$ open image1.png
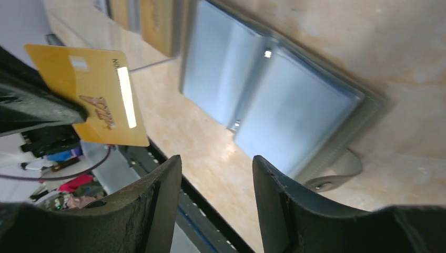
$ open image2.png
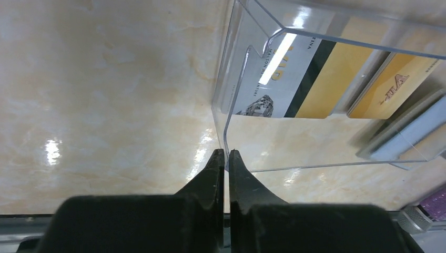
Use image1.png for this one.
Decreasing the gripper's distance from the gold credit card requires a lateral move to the left.
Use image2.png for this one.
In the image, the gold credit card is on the right.
